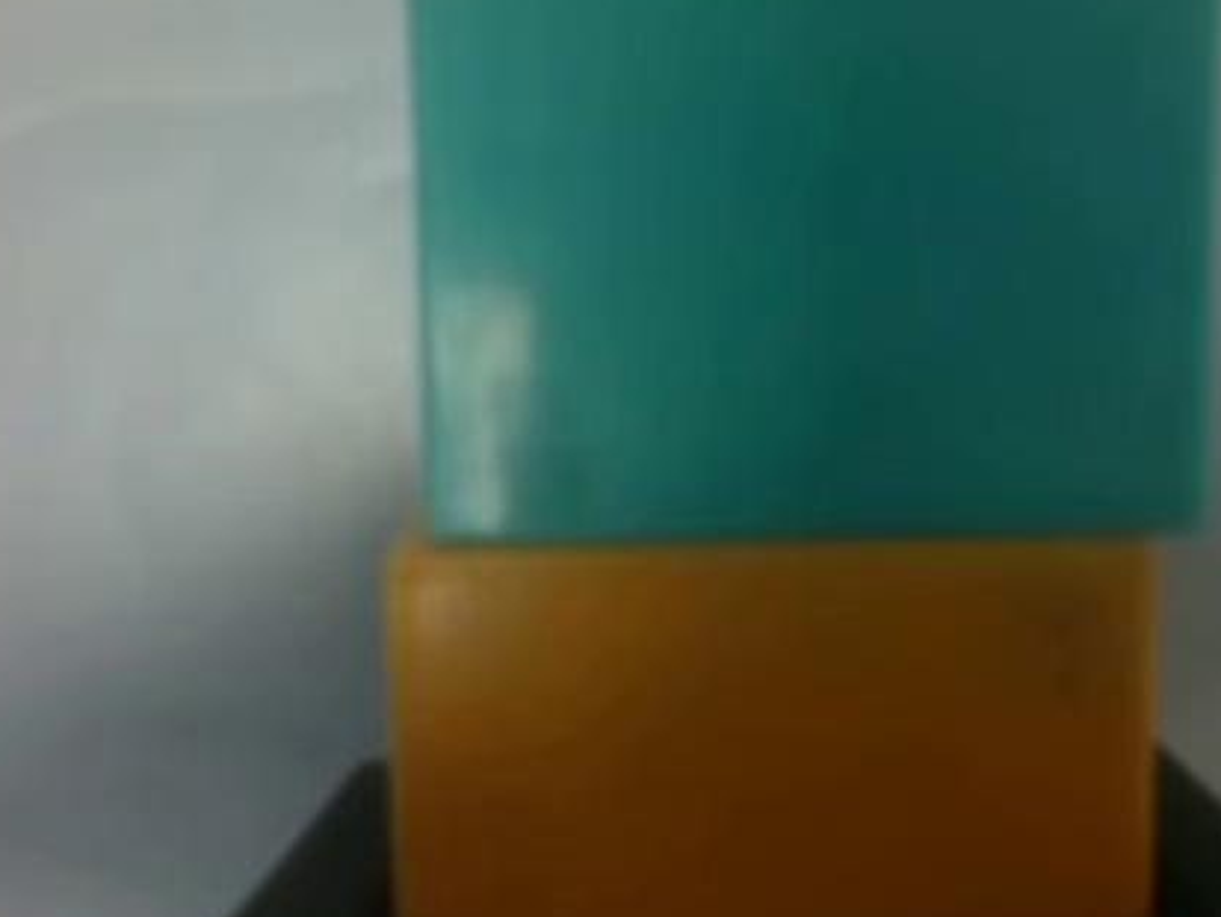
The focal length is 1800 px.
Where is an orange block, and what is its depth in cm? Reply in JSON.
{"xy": [767, 817], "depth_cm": 9.7}
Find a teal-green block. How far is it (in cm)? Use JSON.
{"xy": [811, 39], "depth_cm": 9.2}
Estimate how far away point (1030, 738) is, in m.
0.097
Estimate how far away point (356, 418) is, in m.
0.131
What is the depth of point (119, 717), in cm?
13.3
